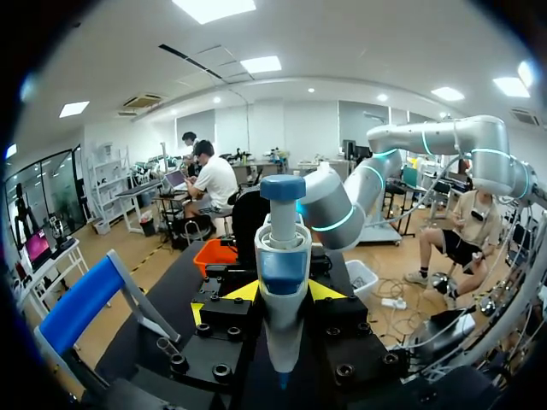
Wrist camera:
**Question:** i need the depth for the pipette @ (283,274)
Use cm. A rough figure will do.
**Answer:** Close to 8 centimetres.

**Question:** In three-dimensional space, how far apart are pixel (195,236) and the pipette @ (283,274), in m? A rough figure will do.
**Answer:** The distance is about 1.42 metres.

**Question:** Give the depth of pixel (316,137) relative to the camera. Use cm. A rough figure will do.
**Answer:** Depth: 483 centimetres.

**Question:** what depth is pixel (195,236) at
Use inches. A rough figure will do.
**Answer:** Roughly 52 inches.

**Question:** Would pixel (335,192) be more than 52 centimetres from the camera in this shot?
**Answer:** nope

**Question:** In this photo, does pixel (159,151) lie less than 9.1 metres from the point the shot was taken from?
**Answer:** yep

